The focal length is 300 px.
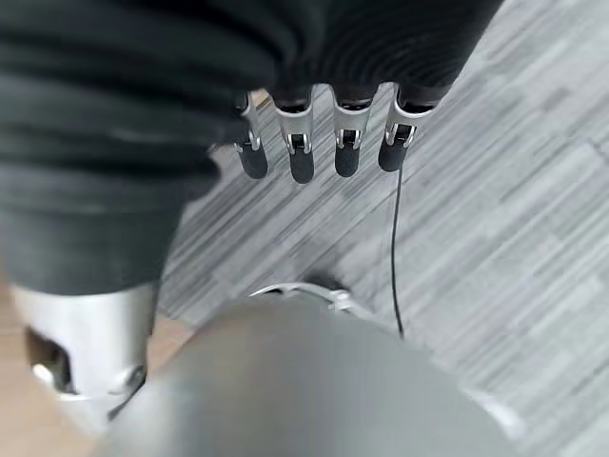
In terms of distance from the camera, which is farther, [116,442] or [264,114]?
[264,114]

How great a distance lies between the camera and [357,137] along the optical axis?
0.514ft

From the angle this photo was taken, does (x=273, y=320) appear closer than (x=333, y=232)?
Yes

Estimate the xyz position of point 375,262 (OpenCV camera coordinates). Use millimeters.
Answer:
(179, 41, 627)

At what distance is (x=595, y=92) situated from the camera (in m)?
0.60

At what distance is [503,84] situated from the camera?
2.051 feet

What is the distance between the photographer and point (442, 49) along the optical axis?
71 mm

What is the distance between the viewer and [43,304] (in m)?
0.07

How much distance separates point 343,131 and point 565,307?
0.68m

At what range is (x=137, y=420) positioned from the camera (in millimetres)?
98

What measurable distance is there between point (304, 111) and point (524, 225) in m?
0.65

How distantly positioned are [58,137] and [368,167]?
650mm

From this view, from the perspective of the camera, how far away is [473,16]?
0.205 feet

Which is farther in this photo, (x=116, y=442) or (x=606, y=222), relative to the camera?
(x=606, y=222)

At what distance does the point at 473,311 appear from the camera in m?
0.59

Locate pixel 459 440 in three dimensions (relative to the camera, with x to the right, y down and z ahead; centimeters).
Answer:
(6.3, 7.4, 11.2)

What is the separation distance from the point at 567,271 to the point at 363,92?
707 millimetres

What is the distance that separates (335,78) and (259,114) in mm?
659

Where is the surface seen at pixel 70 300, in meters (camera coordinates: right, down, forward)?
(-0.048, 0.012, 0.065)

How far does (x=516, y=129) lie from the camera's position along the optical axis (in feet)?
2.01

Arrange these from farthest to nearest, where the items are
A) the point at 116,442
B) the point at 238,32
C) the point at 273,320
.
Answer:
1. the point at 273,320
2. the point at 116,442
3. the point at 238,32

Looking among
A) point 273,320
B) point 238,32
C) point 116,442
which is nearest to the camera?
point 238,32

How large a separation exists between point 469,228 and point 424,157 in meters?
0.17
